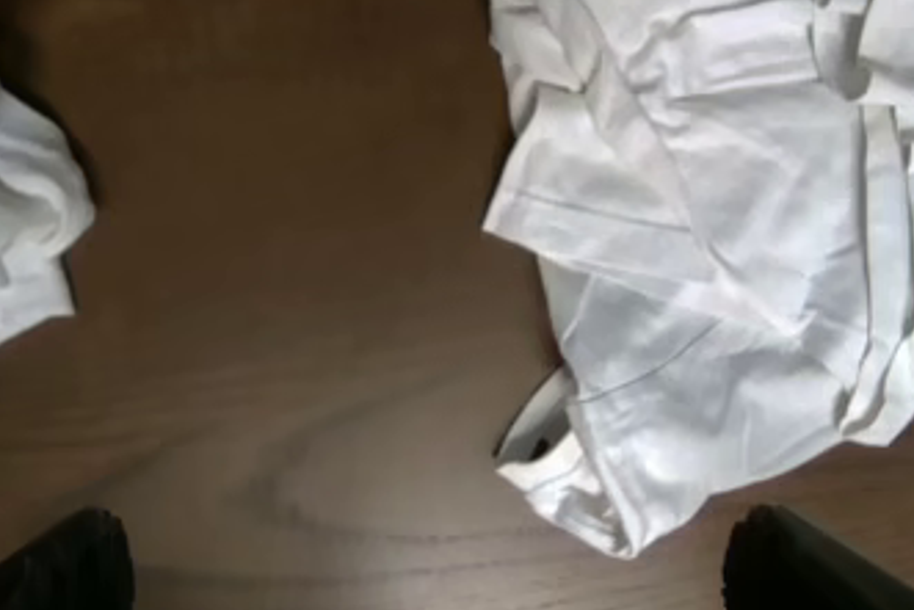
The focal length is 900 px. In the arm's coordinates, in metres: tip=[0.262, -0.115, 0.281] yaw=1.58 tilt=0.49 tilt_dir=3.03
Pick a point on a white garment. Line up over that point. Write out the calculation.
White garment: pixel (882, 142)
Spot straight below the gripper: (383, 335)
Offset right in the image: about 0.221 m
Offset up in the image: about 0.087 m
Image right, in the arm's axes = (cos(yaw), sin(yaw)) = (cos(1.58), sin(1.58)) = (-0.009, 1.000)
Image up, in the arm's axes = (-sin(yaw), cos(yaw)) = (-1.000, -0.009)
Move = offset right * image right + offset up * image up = 0.221 * (-0.009, 1.000) + 0.087 * (-1.000, -0.009) = (-0.089, 0.220) m
Goal = tip + move = (0.262, -0.115) + (-0.089, 0.220) = (0.173, 0.105) m
Length of the move = sqrt((-0.089)^2 + 0.220^2) = 0.237 m
Lined up before the move (within 0.02 m)? 0.237 >= 0.02, so no
